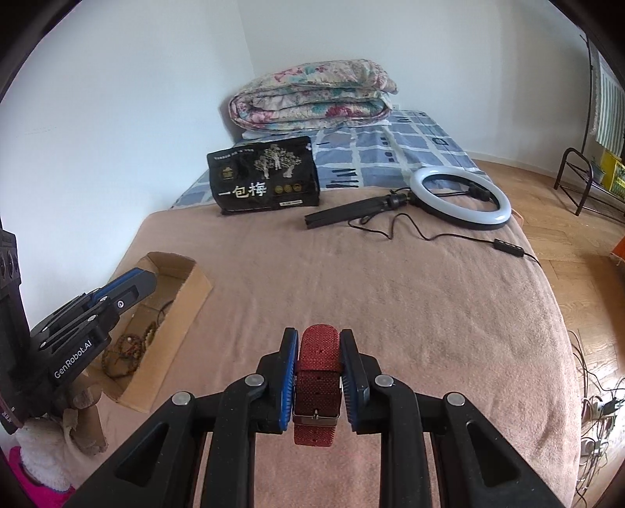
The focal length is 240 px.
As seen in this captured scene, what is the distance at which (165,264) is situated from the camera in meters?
0.401

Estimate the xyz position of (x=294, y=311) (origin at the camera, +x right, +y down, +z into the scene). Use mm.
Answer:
(-28, 56, 337)

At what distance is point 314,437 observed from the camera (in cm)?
9.3

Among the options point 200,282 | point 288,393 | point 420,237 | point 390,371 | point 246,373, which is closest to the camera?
point 288,393

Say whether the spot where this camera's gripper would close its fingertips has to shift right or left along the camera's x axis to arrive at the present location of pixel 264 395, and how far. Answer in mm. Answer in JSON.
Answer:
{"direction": "left", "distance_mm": 18}

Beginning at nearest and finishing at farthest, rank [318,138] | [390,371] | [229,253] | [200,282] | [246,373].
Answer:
[390,371] → [246,373] → [200,282] → [229,253] → [318,138]

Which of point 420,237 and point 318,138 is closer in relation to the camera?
point 420,237

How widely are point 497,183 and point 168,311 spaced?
1622 millimetres

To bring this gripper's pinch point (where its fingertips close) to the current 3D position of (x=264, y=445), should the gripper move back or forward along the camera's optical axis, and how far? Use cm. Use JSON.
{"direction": "forward", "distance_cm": 8.9}

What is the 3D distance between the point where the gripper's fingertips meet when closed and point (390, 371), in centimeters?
17.8

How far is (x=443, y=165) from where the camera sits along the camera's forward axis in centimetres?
61.2

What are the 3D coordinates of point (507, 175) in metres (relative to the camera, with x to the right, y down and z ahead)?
(1.295, -0.646, 1.123)

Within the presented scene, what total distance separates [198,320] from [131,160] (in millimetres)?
560

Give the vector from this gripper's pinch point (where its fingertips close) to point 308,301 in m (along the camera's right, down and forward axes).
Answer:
(-0.010, 0.007, 0.216)

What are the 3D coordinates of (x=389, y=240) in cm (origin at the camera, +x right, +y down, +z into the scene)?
(13.0, -5.3, 40.3)

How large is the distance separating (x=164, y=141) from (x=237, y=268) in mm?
611

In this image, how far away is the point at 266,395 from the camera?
7.2 cm

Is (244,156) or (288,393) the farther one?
(244,156)

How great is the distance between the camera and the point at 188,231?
20.58 inches

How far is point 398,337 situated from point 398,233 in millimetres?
202

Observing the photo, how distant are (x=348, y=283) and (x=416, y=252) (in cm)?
13.2

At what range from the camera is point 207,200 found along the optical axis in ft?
2.128

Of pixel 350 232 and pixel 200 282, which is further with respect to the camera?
pixel 350 232

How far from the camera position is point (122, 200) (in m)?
0.497

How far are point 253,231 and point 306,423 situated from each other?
17.07 inches

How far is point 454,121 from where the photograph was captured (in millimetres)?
1122

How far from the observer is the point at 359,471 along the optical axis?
187 millimetres
